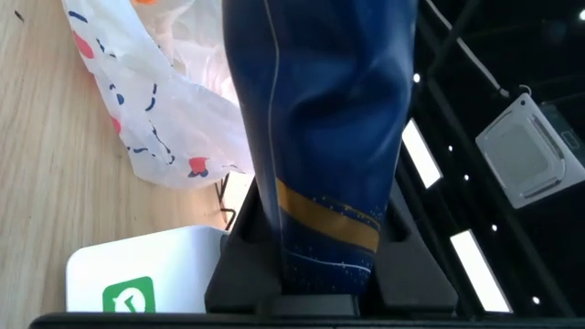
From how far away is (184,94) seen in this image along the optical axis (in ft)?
0.475

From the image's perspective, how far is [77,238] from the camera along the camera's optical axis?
12.4 centimetres

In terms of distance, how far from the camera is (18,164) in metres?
0.107

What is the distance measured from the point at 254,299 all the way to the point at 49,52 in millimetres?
156

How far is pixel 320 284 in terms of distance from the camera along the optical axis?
0.066m

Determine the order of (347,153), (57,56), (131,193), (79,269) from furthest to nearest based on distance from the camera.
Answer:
(131,193), (57,56), (79,269), (347,153)

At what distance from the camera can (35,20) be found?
0.448ft

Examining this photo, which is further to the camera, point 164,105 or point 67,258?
point 164,105

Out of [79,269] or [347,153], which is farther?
[79,269]

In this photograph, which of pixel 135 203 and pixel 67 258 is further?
pixel 135 203

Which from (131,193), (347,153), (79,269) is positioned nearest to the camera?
(347,153)

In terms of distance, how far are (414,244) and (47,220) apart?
0.130 m

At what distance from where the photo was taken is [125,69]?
130mm

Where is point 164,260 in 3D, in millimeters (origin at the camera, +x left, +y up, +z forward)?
(48, -36, 111)

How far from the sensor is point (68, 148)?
135mm

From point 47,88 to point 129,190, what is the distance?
0.229ft

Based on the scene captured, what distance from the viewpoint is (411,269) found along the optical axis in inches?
2.77

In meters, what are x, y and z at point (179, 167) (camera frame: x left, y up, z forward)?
(0.075, -0.002, 0.201)

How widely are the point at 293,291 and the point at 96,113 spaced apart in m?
0.158

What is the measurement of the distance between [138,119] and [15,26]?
60 millimetres

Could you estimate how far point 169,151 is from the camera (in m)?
0.182

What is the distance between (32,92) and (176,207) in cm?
15.0

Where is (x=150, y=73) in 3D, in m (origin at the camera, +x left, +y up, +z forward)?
(0.062, 0.040, 0.130)
